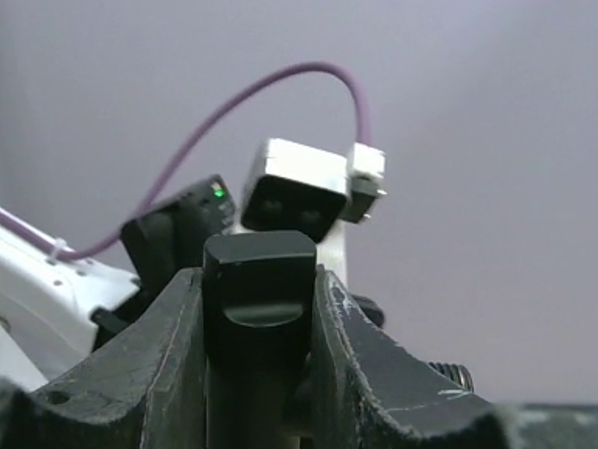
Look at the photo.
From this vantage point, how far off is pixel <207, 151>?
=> 27.1 inches
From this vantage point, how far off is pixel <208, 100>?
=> 26.1 inches
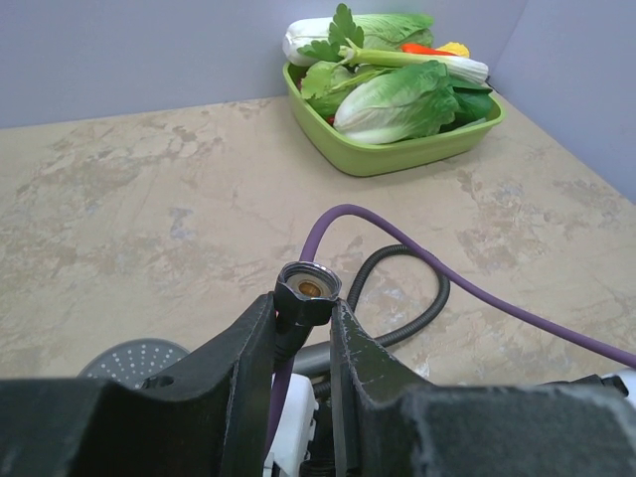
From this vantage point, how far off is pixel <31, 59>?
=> 20.9 inches
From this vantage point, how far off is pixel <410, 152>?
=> 23.5 inches
